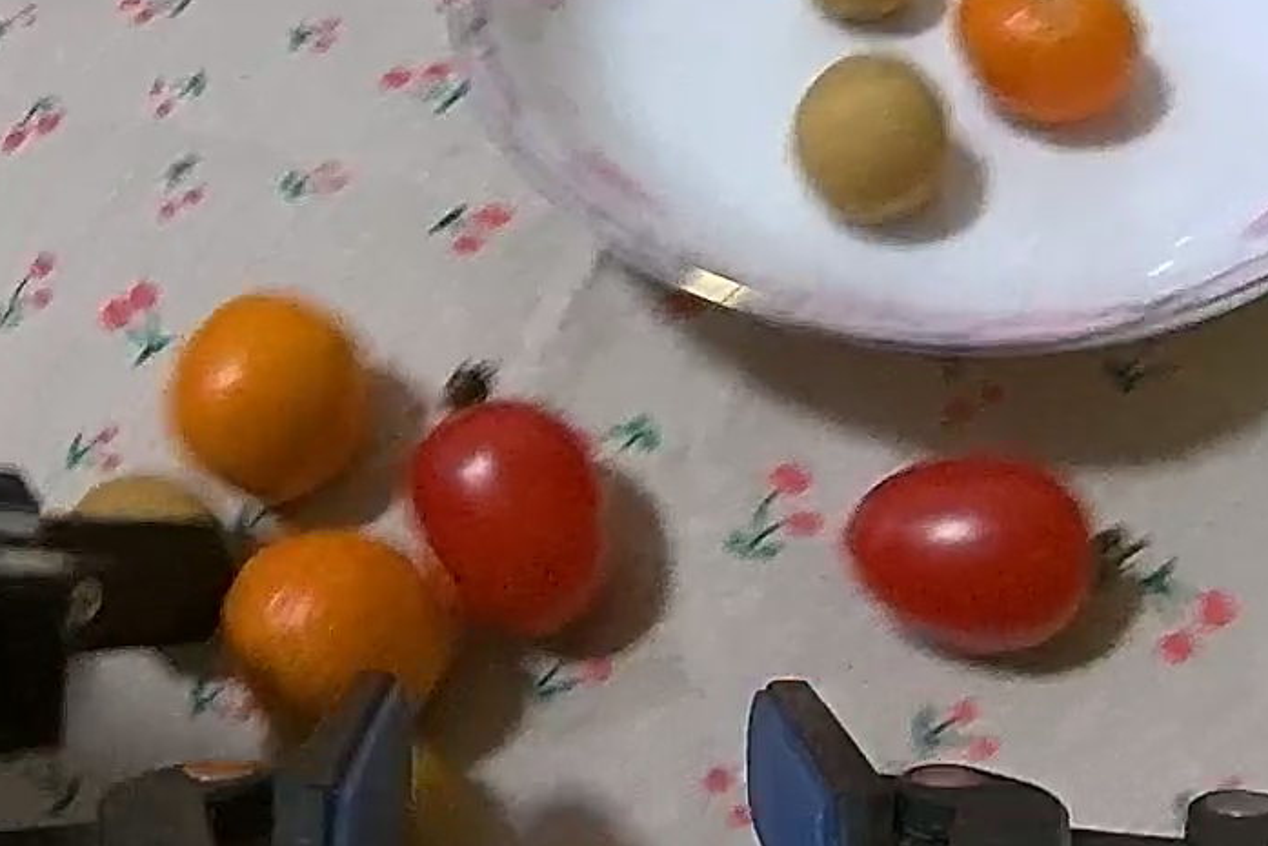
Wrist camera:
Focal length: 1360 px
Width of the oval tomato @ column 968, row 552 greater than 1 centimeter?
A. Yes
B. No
A. Yes
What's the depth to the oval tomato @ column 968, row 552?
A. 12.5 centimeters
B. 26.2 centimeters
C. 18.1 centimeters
C. 18.1 centimeters
